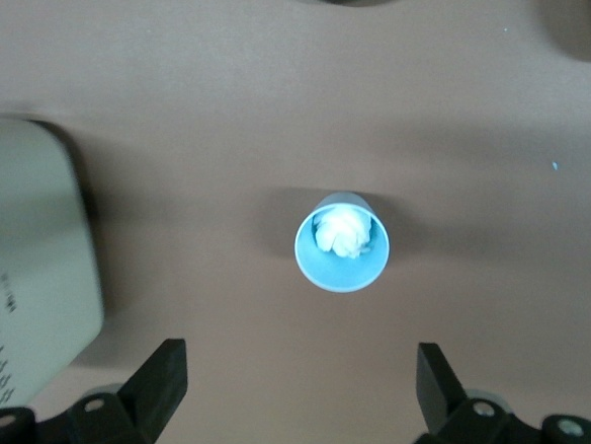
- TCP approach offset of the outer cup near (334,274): 18.5 cm
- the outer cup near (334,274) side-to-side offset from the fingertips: 1.7 cm right
